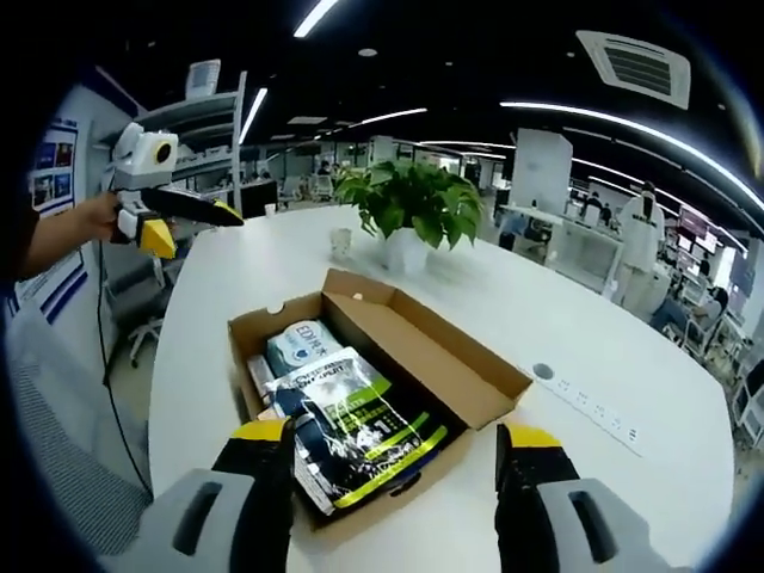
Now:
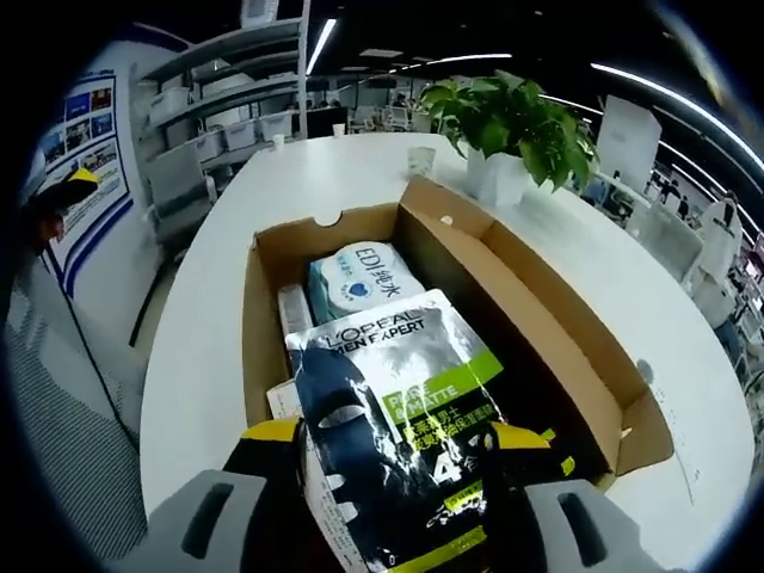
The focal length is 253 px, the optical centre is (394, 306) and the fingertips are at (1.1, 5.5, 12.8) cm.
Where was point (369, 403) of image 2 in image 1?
[316, 412]
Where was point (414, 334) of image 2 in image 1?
[337, 374]
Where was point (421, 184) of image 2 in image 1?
[336, 274]
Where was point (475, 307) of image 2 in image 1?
[375, 354]
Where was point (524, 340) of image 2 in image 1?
[404, 370]
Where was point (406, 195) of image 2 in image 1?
[326, 283]
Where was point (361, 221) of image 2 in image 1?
[297, 307]
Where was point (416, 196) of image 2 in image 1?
[333, 283]
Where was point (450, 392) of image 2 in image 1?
[361, 401]
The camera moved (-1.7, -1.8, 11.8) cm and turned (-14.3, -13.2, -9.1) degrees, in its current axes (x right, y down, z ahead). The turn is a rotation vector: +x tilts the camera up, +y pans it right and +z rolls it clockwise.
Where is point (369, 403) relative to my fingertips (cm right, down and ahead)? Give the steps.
In image 1: (316, 412)
Lens distortion: too large to triangulate
Depth ≈ 12.6 cm
Right of the camera ≈ -1.3 cm
Down from the camera ≈ 5.1 cm
Offset = (right, down, depth) − fingertips = (-1.3, 5.1, 12.6) − (1.1, 5.5, 12.8) = (-2.4, -0.4, -0.2) cm
Would closing now pinch that exact spot? maybe
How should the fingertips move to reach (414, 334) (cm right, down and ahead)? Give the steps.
In image 1: (337, 374)
Lens distortion: too large to triangulate
Depth ≈ 16.1 cm
Right of the camera = (x − centre x) × depth ÷ focal length = (414 − 394) × 16.1 ÷ 253 = 1.3 cm
Down from the camera = (y − centre y) × depth ÷ focal length = (334 − 306) × 16.1 ÷ 253 = 1.8 cm
Offset = (right, down, depth) − fingertips = (1.3, 1.8, 16.1) − (1.1, 5.5, 12.8) = (0.2, -3.7, 3.3) cm
Would closing now pinch that exact spot? no
